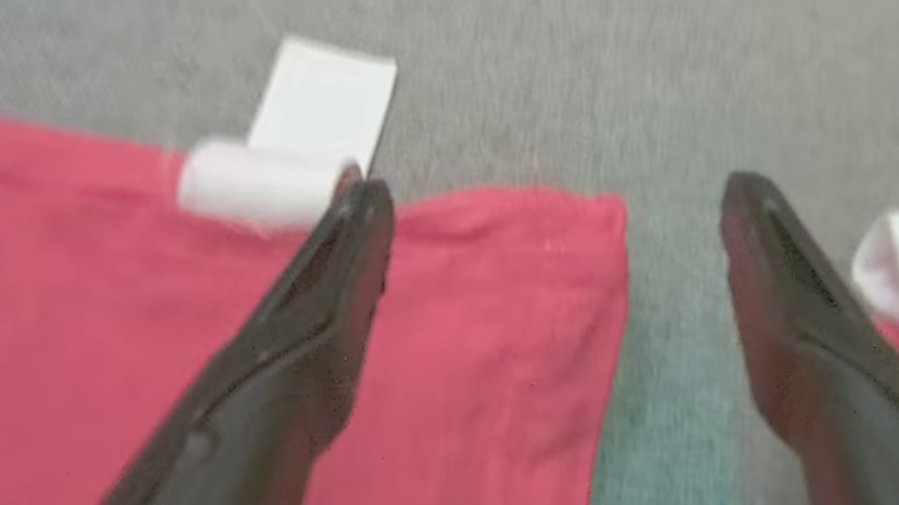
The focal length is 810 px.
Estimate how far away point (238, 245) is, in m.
0.14
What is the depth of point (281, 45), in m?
0.18
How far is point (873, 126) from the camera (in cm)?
20.1
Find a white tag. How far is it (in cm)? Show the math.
Position in the image: (310, 121)
Edges: (265, 89), (385, 119)
Apparent size = √((385 - 265)² + (119 - 89)²) = 124 px
Actual size ≈ 2.7 cm
Distance from the camera = focal length · actual size / apparent size = 810 · 2.7 / 124 = 17.6 cm
